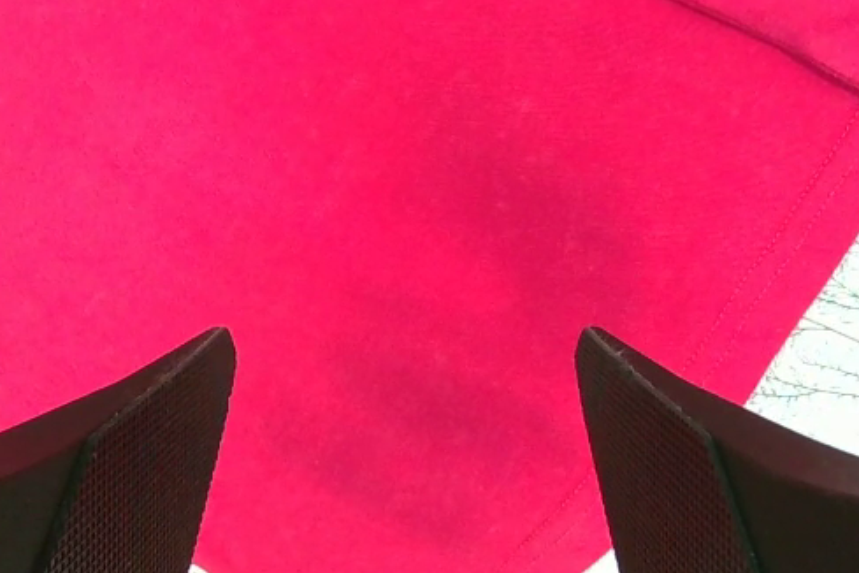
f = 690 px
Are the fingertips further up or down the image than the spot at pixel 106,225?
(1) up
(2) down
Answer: (2)
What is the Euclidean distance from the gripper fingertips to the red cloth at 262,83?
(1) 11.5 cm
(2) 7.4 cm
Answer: (1)
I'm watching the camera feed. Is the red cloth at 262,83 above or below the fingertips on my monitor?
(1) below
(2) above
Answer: (2)
